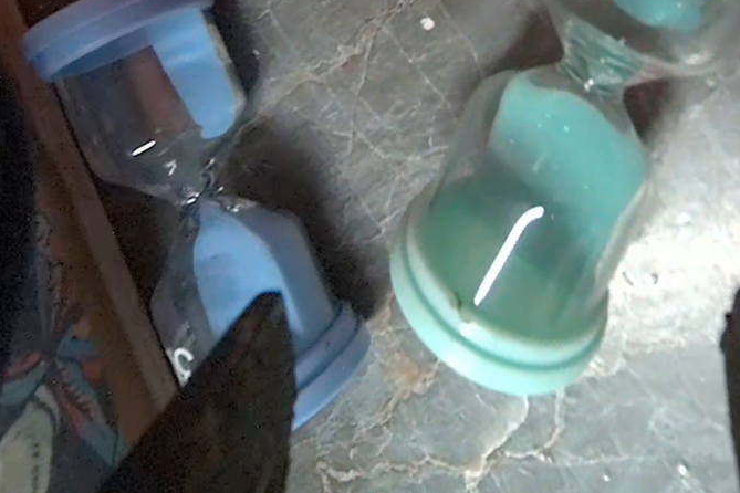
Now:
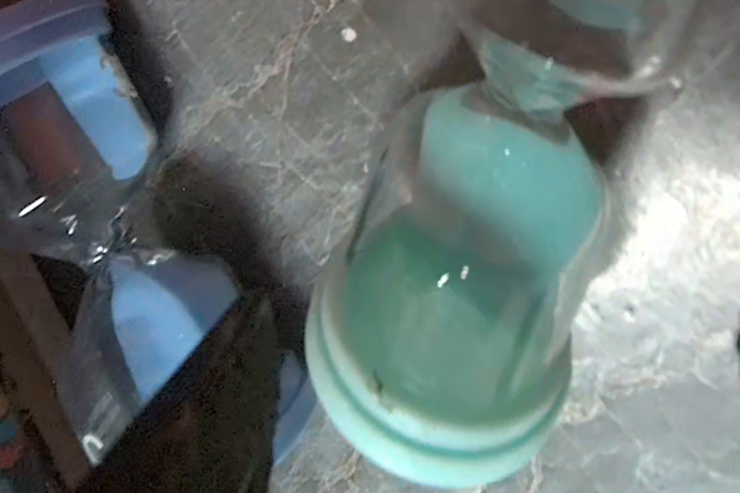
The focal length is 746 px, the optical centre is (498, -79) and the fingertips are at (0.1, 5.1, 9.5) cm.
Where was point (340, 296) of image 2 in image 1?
[423, 233]
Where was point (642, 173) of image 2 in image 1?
[675, 158]
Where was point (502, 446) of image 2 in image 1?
[556, 363]
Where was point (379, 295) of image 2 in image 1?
[459, 233]
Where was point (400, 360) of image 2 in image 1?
[477, 284]
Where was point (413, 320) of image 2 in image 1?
[487, 253]
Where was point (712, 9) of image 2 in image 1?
out of view
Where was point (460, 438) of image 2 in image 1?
[524, 351]
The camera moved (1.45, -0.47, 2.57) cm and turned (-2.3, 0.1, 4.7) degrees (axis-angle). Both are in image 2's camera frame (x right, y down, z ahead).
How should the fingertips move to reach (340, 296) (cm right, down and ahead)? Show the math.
Match in image 1: (423, 233)
Lens distortion: small
With the camera's turn undone = (423, 233) rotated by (2.3, -0.1, -4.7) degrees = (447, 203)
Disparity in x = 447 - 340 = 107 px
Pixels from centre = 447 - 498 = -51 px
Depth = (focal length * move right - pixels from centre * move ahead) / disparity = (746 * 1.45 - (-51) * 2.57) / 107 = (1081.7 - (-131.07)) / 107 = 1212.77 / 107 = 11.3 cm
Right of the camera ≈ -2.4 cm
Down from the camera ≈ 5.3 cm
From the fingertips = (right, down, depth) - fingertips = (-2.4, 5.3, 11.3) - (0.1, 5.1, 9.5) = (-2.5, 0.2, 1.8) cm
Between the fingers? maybe
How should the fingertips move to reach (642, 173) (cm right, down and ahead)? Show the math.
Match in image 1: (675, 158)
Lens distortion: small
With the camera's turn undone = (675, 158) rotated by (2.3, -0.1, -4.7) degrees = (689, 110)
Disparity in y = 110 - 173 = -63 px
Pixels from centre = 110 - (-79) = 189 px
Depth = (focal length * move down - pixels from centre * move ahead) / disparity = (746 * (-0.47) - 189 * 2.57) / (-63) = (-350.62 - 485.73) / (-63) = -836.35 / (-63) = 13.3 cm
Right of the camera ≈ 2.6 cm
Down from the camera ≈ 4.2 cm
From the fingertips = (right, down, depth) - fingertips = (2.6, 4.2, 13.3) - (0.1, 5.1, 9.5) = (2.5, -0.9, 3.8) cm
Between the fingers? no
